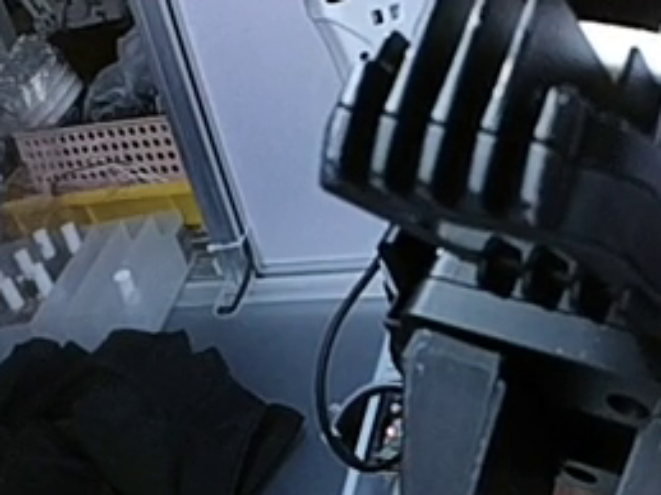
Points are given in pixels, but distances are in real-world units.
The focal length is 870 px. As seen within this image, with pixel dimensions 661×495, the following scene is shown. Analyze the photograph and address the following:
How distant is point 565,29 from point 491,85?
0.42 inches

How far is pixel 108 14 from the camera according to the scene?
3.960ft

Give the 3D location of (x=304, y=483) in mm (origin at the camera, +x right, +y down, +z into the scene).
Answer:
(-21, 171, 618)

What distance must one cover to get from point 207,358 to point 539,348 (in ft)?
2.037

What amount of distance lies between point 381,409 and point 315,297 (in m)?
0.168

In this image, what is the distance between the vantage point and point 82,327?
2.602 ft

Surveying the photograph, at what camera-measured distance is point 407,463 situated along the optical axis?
0.147m

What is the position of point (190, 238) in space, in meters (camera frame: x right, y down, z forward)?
(-0.145, -0.011, 0.894)

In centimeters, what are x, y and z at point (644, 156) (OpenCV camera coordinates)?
(2.8, -0.9, 7.5)

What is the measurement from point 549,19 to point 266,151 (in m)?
0.709

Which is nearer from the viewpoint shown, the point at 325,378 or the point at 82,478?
the point at 82,478

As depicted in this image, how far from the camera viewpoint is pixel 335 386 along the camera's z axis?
701 millimetres

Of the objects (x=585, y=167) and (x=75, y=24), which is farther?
(x=75, y=24)

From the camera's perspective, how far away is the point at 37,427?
65.2cm

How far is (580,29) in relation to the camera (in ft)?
0.278

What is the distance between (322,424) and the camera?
2.125ft

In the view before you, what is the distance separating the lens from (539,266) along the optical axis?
151 millimetres

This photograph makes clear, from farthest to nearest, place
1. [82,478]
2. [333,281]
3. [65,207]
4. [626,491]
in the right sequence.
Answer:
[65,207] > [333,281] > [82,478] > [626,491]

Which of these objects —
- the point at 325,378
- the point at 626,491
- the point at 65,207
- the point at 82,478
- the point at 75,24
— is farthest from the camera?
the point at 75,24

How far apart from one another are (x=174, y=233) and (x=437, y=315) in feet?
2.459

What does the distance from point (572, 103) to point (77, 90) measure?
3.204ft

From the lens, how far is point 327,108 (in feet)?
2.433
